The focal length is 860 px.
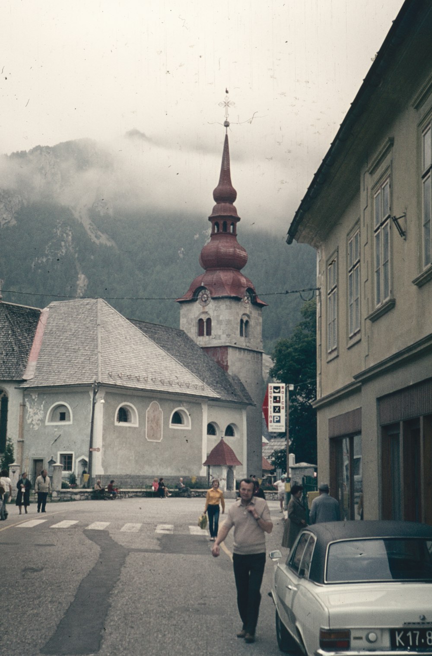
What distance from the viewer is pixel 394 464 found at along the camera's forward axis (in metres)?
13.8

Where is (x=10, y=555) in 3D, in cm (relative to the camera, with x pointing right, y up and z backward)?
(-382, -423, -1591)

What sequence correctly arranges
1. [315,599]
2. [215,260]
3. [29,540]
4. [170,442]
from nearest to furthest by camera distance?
1. [315,599]
2. [29,540]
3. [170,442]
4. [215,260]

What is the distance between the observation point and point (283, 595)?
8094mm

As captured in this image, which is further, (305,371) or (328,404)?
(305,371)

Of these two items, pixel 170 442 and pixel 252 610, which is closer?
pixel 252 610

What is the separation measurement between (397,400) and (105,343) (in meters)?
42.4

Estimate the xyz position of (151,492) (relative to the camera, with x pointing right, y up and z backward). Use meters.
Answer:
(-3.53, -9.06, -47.12)

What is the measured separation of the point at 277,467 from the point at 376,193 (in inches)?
1956

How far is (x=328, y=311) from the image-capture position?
2055 cm

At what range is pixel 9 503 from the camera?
40.0m

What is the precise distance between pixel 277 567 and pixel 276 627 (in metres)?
0.62

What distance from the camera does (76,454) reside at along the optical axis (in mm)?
50812

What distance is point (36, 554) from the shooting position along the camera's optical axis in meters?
16.2

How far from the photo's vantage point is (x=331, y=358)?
19734 millimetres

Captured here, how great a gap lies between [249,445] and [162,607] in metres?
55.2

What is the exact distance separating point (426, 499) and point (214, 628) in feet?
12.3

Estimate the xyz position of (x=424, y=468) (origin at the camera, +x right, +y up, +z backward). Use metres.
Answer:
(2.84, -1.91, -11.62)

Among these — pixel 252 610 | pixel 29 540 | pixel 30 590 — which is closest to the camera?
pixel 252 610

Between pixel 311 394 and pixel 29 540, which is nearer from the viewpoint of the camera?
pixel 29 540

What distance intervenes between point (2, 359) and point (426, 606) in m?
50.2

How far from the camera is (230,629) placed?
30.2ft

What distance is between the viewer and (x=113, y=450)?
168 feet
